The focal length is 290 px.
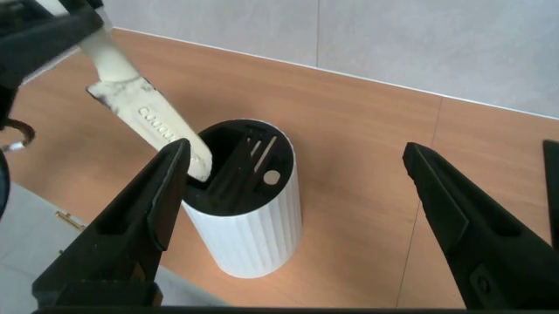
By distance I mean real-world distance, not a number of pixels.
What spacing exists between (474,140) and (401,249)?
12.37 inches

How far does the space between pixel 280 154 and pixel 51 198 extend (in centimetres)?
54.5

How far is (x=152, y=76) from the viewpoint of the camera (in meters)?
0.841

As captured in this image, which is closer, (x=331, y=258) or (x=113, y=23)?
(x=331, y=258)

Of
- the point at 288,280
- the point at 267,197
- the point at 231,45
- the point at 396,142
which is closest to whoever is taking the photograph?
the point at 267,197

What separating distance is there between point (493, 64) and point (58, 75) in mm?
1189

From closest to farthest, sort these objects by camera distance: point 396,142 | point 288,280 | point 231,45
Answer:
1. point 288,280
2. point 396,142
3. point 231,45

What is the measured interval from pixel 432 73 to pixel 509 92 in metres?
0.156

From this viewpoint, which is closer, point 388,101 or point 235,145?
point 235,145

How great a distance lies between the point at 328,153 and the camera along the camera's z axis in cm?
60.8

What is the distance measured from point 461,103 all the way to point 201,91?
65.3 cm

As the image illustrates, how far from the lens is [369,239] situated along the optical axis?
48.5 cm

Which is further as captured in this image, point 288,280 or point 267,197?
point 288,280

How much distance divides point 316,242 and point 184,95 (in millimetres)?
535

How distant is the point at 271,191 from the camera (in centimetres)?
32.5

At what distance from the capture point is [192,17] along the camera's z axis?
826mm

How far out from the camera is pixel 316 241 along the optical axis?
0.489 meters

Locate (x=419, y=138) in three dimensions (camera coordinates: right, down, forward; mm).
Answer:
(303, -39, 609)

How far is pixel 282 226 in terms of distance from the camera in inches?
14.74

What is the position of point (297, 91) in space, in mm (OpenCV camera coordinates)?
(50, -173, 755)

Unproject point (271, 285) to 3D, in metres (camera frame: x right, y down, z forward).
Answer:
(-0.011, 0.204, 0.448)

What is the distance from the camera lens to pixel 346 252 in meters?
0.474

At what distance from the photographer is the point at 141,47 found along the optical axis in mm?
939
